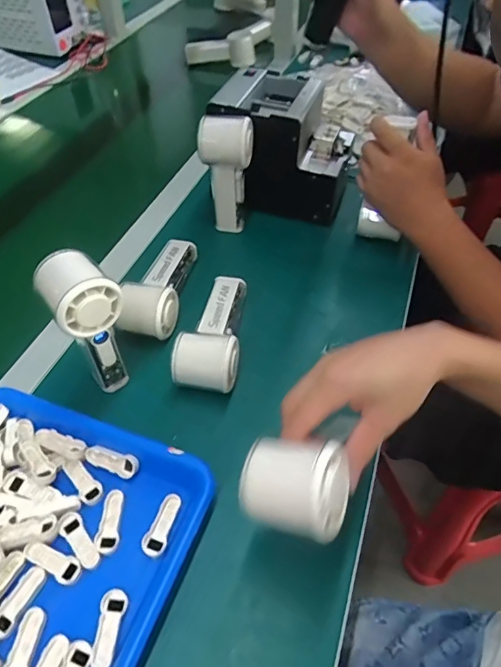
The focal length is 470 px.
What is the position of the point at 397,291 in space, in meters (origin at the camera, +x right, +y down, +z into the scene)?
(0.195, -0.056, 0.626)

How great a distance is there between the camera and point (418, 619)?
0.511 meters

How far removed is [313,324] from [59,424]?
0.291 metres

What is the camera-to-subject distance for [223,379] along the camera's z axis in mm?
456

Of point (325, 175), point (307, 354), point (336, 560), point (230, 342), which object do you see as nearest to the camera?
point (336, 560)

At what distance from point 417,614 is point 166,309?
432 millimetres

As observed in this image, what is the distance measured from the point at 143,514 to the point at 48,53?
1063 millimetres

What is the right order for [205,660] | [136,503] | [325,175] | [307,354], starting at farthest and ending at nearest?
[325,175] > [307,354] > [136,503] > [205,660]

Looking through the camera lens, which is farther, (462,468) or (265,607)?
(462,468)

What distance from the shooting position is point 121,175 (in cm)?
153.6

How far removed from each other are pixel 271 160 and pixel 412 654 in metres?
0.587

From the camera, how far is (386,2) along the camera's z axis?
20.80 inches

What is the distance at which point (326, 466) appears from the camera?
302 mm

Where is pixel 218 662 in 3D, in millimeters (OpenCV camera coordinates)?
(-23, 235, 335)

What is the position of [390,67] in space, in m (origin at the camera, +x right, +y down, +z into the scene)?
(0.183, -0.348, 0.615)

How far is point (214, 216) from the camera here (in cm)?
63.6

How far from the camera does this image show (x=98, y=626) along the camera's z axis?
348 millimetres

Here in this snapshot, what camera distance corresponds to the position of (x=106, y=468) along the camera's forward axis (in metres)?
0.426

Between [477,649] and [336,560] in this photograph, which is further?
[477,649]

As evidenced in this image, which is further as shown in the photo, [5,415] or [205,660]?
[5,415]

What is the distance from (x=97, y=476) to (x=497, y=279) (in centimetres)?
46.2

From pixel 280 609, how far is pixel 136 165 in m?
1.430

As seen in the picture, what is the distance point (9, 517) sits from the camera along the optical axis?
38.6 cm
